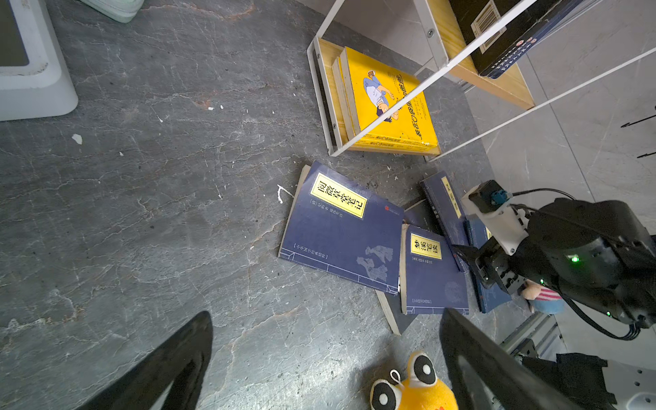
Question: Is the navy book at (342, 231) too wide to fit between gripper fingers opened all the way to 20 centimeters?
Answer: no

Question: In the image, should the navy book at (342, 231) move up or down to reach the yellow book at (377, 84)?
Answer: up

